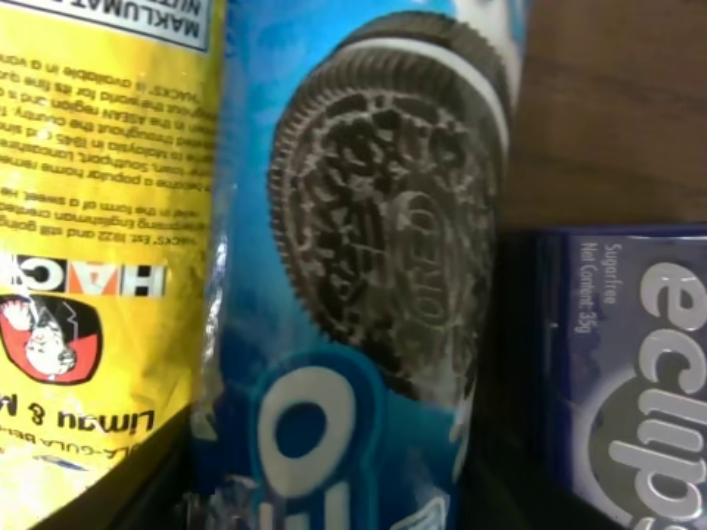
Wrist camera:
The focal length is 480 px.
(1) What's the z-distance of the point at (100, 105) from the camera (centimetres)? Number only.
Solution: 6.3
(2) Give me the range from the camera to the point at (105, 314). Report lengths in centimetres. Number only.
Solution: 7.0
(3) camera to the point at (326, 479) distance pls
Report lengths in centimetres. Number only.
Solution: 6.2
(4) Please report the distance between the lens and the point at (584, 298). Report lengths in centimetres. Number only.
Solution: 7.7
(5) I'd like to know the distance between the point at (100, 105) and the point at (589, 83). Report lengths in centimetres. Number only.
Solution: 8.7
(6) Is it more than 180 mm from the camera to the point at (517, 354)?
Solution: No
